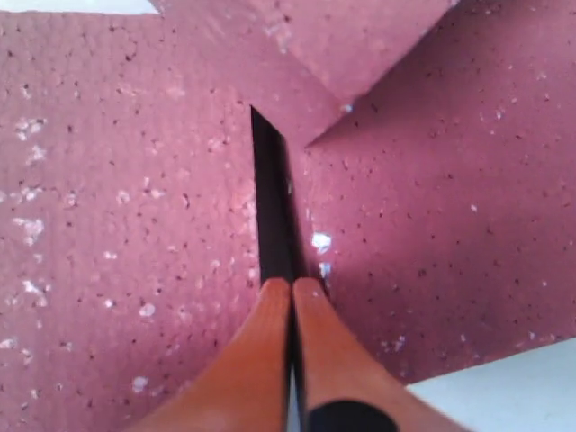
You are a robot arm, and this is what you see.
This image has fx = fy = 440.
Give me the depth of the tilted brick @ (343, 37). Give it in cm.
8.4 cm
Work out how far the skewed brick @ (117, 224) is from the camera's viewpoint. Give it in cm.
11.4 cm
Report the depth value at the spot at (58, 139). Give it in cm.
11.3 cm
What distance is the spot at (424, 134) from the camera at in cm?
13.5 cm
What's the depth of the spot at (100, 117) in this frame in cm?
11.5 cm
